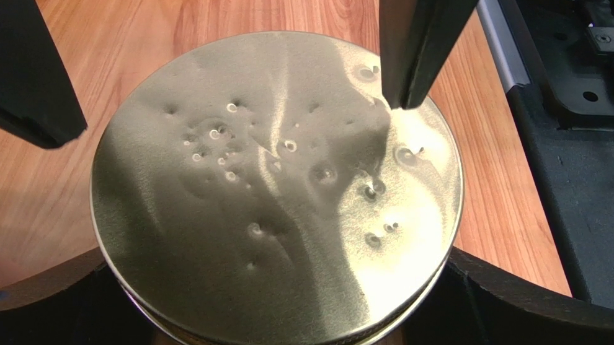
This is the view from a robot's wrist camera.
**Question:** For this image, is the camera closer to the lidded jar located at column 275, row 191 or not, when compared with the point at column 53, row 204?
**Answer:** Yep.

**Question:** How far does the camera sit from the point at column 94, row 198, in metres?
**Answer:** 0.08 m.

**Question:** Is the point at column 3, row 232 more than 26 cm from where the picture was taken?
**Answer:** Nope.

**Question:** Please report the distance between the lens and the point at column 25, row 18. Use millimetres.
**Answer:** 79 mm.

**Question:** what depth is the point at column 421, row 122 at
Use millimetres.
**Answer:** 94 mm.

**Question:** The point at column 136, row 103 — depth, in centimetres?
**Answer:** 9 cm.

